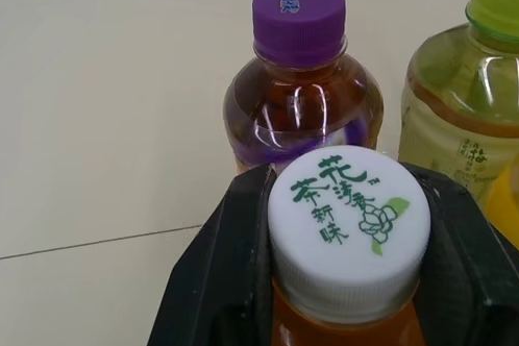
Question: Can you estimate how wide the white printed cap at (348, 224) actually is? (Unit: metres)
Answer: I'd estimate 0.028m.

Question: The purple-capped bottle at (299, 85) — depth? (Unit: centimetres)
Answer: The purple-capped bottle at (299, 85) sits about 13.6cm away.

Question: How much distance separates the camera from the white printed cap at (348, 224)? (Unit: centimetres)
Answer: Looks like 7.3cm.

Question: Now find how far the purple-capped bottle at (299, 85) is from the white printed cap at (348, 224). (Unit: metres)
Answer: 0.072m or so.

